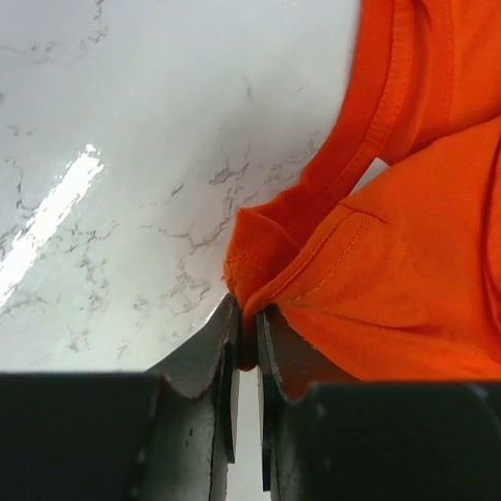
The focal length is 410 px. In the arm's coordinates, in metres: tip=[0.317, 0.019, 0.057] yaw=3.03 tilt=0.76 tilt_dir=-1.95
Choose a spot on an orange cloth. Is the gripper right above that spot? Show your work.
Orange cloth: pixel (439, 273)
Going straight down, the gripper lands at: (247, 303)
Gap right in the image: about 0.116 m
Gap up in the image: about -0.004 m
Image right, in the arm's axes = (cos(yaw), sin(yaw)) = (cos(3.03), sin(3.03)) = (-0.994, 0.111)
Image up, in the arm's axes = (-sin(yaw), cos(yaw)) = (-0.111, -0.994)
Move = gap right * image right + gap up * image up = 0.116 * (-0.994, 0.111) + (-0.004) * (-0.111, -0.994) = (-0.115, 0.017) m
Goal = tip + move = (0.317, 0.019) + (-0.115, 0.017) = (0.202, 0.036) m
Distance to move = sqrt((-0.115)^2 + 0.017^2) = 0.116 m
Lined up (within 0.02 m)? 0.116 >= 0.02, so no
